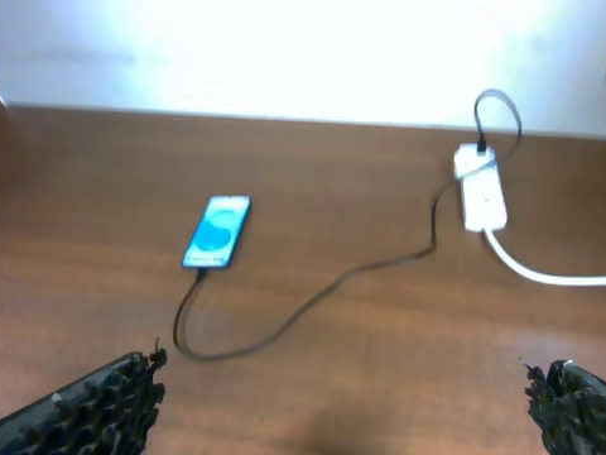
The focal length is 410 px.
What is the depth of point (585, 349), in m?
0.520
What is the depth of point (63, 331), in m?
0.559
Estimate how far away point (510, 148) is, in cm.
83.5
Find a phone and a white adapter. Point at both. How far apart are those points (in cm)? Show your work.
Phone: at (210, 250), depth ≈ 64.8 cm
White adapter: at (482, 195), depth ≈ 68.9 cm
Gap across the image ≈ 45.3 cm
Depth gap = 68.9 - 64.8 = 4.1 cm
Straight-line distance = sqrt(gap across the image^2 + depth gap^2) = sqrt(45.3^2 + 4.1^2) = 45.5 cm
